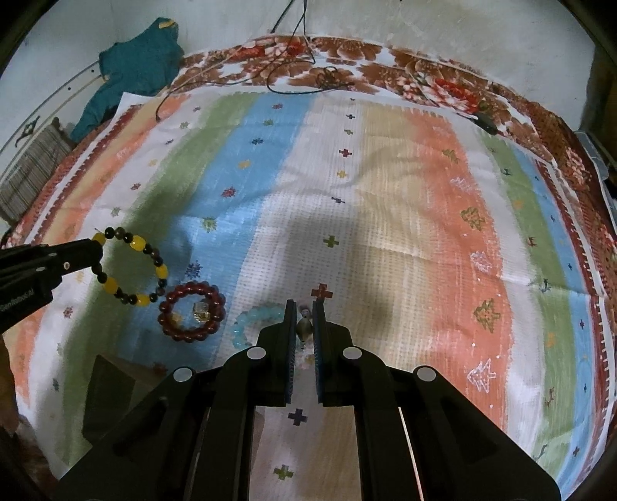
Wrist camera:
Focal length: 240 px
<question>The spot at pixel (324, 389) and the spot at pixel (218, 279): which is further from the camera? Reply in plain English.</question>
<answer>The spot at pixel (218, 279).</answer>
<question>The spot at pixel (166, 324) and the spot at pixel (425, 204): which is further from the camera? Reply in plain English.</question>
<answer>The spot at pixel (425, 204).</answer>
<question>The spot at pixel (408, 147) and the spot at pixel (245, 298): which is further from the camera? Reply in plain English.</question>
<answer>The spot at pixel (408, 147).</answer>
